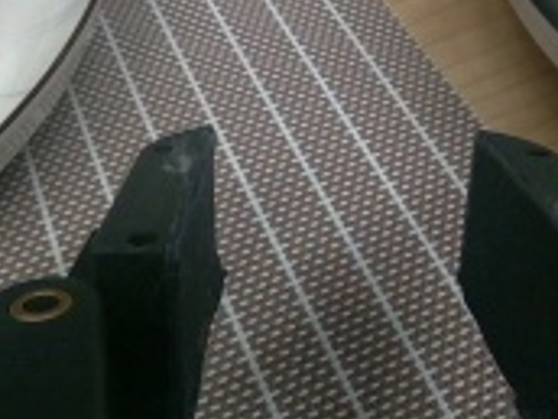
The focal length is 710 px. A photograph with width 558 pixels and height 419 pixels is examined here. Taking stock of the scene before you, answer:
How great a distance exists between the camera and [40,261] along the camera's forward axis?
133 millimetres

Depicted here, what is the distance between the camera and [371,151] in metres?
0.144

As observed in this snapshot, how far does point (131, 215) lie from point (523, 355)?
47 mm

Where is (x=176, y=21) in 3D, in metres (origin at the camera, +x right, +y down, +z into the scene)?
(-0.024, -0.045, 0.166)

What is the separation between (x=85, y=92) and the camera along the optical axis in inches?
6.11

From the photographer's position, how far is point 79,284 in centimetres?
6.9

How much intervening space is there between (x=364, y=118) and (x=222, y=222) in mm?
38

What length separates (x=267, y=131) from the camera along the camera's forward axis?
0.484ft

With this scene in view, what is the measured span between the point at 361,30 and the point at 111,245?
108 millimetres

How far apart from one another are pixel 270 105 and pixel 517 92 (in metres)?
0.054

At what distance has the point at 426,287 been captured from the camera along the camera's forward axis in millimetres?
128

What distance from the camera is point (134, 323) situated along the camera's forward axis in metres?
0.073

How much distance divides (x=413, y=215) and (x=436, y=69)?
3.9 cm

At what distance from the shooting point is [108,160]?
14.5 cm

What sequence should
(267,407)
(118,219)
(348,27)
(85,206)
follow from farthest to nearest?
(348,27) → (85,206) → (267,407) → (118,219)

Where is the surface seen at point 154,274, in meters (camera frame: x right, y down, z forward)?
(-0.012, 0.006, 0.071)

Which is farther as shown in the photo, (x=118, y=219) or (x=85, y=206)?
(x=85, y=206)

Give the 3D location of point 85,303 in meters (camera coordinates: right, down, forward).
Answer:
(-0.018, 0.009, 0.067)

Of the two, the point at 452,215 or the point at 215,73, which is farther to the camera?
the point at 215,73

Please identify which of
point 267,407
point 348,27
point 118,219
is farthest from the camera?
point 348,27

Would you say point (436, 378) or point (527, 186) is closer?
point (527, 186)

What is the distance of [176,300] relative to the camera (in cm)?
7.3

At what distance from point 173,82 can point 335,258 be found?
0.056 meters
